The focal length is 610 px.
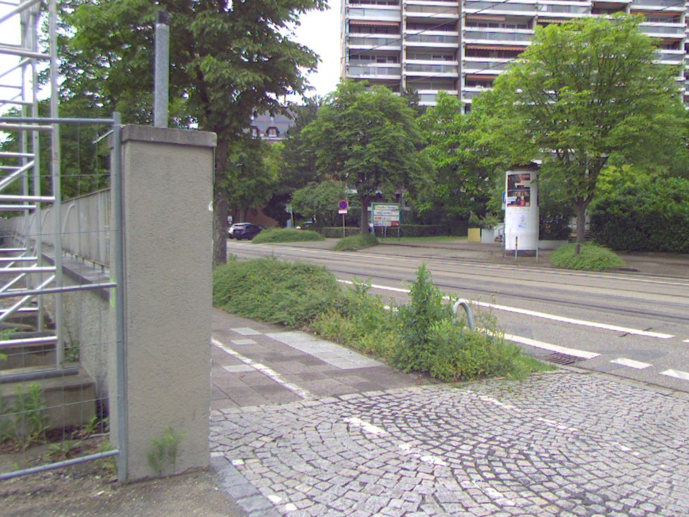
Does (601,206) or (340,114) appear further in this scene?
(340,114)

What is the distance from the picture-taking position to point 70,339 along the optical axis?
615cm

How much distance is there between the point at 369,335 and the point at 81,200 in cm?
379

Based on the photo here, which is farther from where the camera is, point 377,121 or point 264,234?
point 264,234

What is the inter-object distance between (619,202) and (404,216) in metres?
28.5

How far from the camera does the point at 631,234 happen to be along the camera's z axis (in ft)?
91.7

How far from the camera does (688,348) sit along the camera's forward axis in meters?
7.80

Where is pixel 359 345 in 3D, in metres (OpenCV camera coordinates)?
(0.20, 1.08, 7.88)

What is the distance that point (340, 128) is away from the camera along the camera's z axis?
3902cm

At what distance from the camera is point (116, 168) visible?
11.4 feet

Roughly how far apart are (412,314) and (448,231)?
45.7 m

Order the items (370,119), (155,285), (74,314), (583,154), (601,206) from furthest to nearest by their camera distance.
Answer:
(370,119) → (601,206) → (583,154) → (74,314) → (155,285)

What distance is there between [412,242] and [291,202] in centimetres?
2244

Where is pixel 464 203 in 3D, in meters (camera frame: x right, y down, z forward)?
(10.10, -4.41, 50.45)

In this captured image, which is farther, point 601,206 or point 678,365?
point 601,206

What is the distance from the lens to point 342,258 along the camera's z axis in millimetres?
24634

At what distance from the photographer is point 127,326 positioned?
11.3ft

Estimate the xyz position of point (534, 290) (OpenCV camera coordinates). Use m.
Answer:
(4.24, 0.69, 13.33)

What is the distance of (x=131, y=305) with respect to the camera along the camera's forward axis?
11.4 ft

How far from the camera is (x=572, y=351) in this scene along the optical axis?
788 centimetres

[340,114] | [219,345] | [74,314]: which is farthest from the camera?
[340,114]

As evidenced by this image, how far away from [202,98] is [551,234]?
2319cm

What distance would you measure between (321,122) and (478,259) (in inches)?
712
